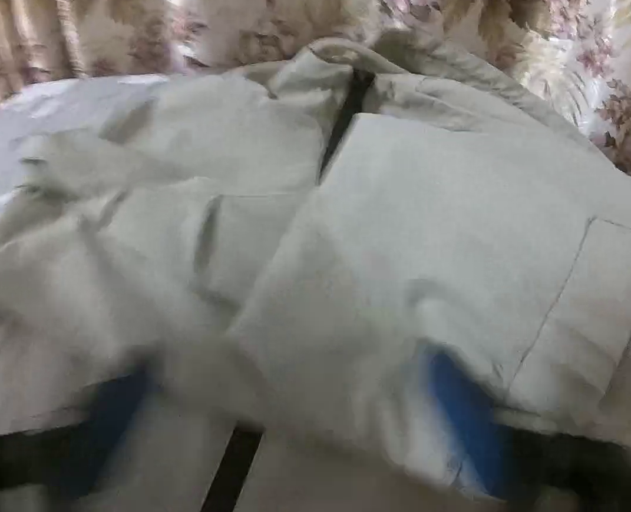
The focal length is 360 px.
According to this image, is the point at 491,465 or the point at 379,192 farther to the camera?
the point at 379,192

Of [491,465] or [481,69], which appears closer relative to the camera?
[491,465]

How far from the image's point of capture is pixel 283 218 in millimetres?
185

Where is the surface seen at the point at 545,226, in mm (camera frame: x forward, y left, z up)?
(109, -81, 10)

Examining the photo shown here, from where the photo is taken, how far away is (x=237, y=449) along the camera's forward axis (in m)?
0.125

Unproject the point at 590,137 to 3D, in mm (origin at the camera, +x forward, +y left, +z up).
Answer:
(337, -343, 143)

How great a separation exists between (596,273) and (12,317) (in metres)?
0.264

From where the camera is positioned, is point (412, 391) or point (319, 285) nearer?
point (412, 391)

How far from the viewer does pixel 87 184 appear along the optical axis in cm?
20.1

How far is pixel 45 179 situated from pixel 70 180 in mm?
21

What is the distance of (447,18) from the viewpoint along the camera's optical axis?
316 millimetres

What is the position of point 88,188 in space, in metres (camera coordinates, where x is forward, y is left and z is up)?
(0.200, 0.146, 0.044)

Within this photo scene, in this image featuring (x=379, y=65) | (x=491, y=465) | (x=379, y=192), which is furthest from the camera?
(x=379, y=65)

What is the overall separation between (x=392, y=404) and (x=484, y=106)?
17.2 cm

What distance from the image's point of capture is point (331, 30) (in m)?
0.417

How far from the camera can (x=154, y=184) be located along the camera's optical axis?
0.675 ft

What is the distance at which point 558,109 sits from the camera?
0.362 meters

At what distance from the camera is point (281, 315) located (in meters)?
0.143

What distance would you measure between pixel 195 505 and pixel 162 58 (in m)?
0.582

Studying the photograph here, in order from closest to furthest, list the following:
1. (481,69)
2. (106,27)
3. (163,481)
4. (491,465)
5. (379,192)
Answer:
(491,465), (163,481), (379,192), (481,69), (106,27)

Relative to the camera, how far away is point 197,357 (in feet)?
0.464

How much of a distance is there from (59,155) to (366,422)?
0.251m

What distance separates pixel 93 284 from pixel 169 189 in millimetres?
74
